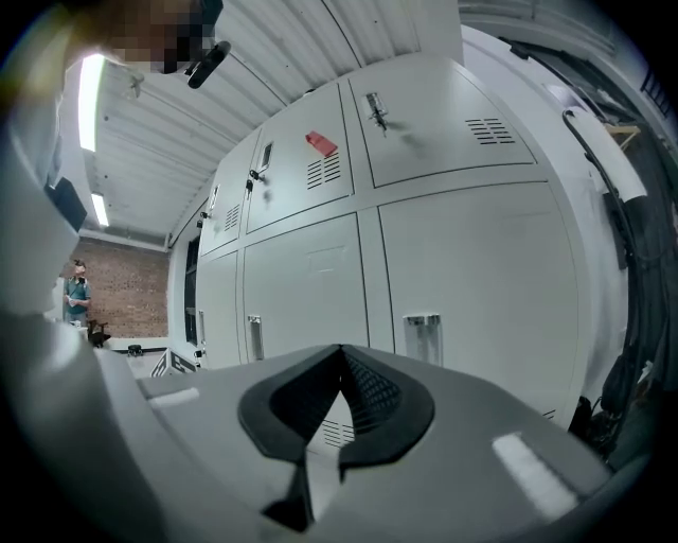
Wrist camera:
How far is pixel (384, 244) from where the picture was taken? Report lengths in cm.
~20.0 cm.
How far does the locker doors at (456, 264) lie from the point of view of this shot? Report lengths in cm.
~15.9 cm.
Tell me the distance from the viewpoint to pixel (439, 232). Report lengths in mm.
~171 mm.
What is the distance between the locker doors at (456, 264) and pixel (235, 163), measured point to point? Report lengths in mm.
~660 mm.
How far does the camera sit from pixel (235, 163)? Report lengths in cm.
~43.0 cm.
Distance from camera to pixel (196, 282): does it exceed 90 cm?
No.
